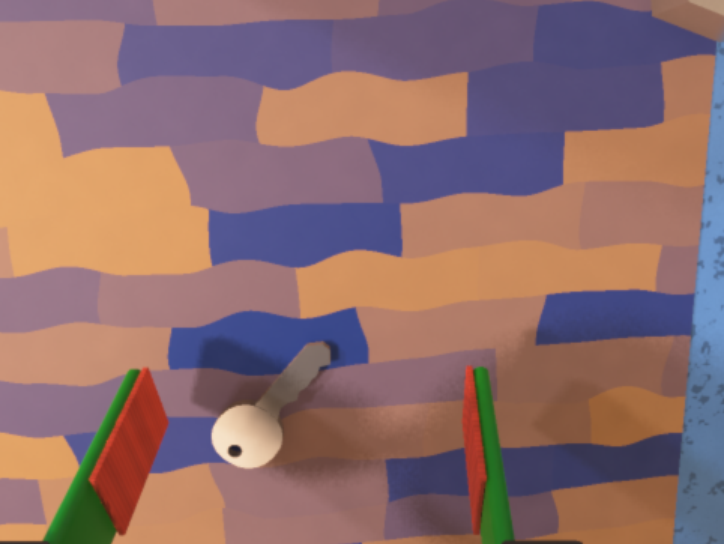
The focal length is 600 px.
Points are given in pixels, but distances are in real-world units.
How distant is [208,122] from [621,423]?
0.137m

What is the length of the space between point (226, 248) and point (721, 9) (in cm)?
12.5

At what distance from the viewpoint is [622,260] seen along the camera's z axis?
0.512ft

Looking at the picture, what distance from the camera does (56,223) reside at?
15.4cm

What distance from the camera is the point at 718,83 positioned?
0.147 m

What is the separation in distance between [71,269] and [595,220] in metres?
0.134

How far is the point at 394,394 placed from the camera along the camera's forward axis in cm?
16.4

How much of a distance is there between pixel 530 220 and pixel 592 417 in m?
0.060

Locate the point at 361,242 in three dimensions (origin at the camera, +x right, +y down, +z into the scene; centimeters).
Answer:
(0.0, -0.7, 15.5)

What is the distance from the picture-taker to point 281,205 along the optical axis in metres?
0.153

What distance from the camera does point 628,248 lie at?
0.510 feet

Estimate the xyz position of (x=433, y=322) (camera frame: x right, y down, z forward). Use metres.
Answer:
(0.019, 0.014, 0.160)

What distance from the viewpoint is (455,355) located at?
16.2 cm

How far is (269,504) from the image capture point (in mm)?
172
